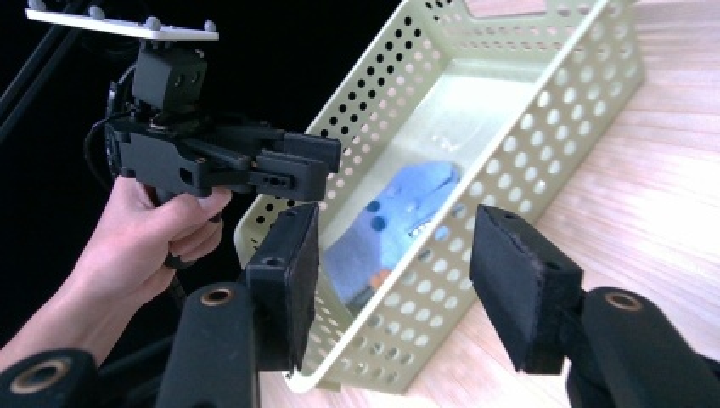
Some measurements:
(1) Pixel (503,46): how much farther than pixel (552,345)?
(A) 10.5cm (B) 6.9cm (C) 15.9cm (D) 24.1cm
Solution: (D) 24.1cm
(2) What is the Euclidean distance between pixel (698,165) and pixel (503,46)?
(A) 12.6cm (B) 24.6cm (C) 17.6cm
Solution: (C) 17.6cm
(3) Identify the one closer to the camera: pixel (506,31) or pixel (666,22).
(A) pixel (506,31) (B) pixel (666,22)
Solution: (B) pixel (666,22)
(4) how far is it pixel (552,345) to pixel (506,31)
(A) 15.3cm (B) 29.1cm
Solution: (B) 29.1cm
